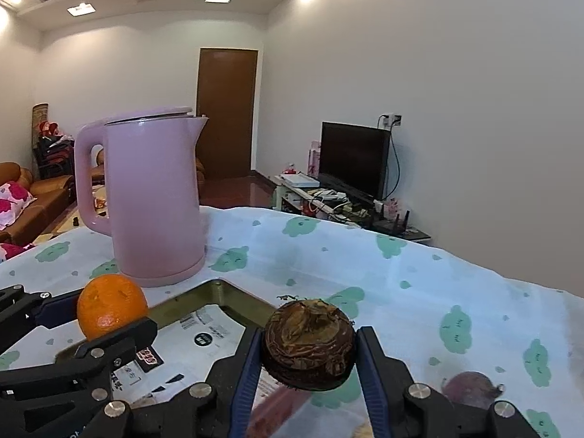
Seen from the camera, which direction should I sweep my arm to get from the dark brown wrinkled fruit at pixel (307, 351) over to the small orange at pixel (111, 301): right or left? Left.
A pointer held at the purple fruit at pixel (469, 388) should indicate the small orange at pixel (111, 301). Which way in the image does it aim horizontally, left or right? Left.
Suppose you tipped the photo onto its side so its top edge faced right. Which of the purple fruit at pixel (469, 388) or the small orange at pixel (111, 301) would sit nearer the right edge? The small orange.
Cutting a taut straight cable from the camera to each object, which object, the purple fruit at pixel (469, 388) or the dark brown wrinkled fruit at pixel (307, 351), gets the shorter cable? The dark brown wrinkled fruit.
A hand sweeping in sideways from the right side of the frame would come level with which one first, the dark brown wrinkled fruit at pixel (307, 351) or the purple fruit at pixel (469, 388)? The purple fruit.
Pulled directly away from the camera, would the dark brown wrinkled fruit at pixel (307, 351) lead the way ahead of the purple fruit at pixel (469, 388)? No.
